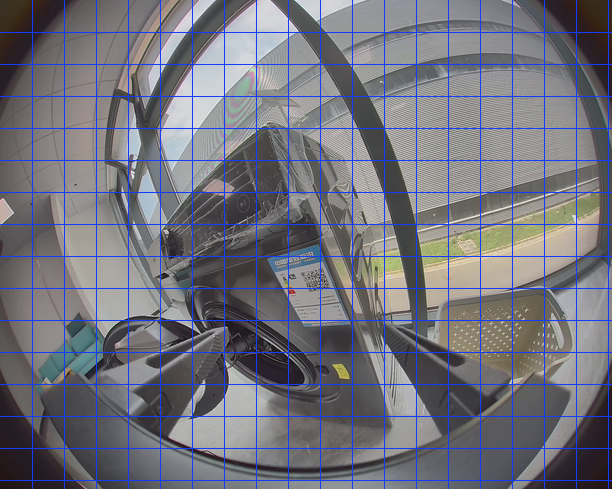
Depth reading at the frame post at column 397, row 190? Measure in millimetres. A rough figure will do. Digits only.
445

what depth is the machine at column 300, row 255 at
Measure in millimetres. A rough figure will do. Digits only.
173

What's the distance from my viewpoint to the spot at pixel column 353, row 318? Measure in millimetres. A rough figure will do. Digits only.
188

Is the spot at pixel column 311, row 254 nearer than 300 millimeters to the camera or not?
Yep.

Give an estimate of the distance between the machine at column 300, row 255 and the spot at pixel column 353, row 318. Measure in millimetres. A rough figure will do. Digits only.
102

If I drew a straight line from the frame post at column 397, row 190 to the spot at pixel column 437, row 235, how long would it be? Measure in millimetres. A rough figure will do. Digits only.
349

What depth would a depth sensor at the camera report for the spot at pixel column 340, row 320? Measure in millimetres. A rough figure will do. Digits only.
191

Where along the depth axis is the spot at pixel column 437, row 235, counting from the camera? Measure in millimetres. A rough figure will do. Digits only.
594

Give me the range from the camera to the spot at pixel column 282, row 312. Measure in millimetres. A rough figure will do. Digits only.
225

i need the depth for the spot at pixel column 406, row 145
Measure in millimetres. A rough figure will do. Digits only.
513

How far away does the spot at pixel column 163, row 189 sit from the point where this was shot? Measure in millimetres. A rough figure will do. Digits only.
1094

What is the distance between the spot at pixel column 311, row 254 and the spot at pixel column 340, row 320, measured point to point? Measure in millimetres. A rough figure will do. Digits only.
94

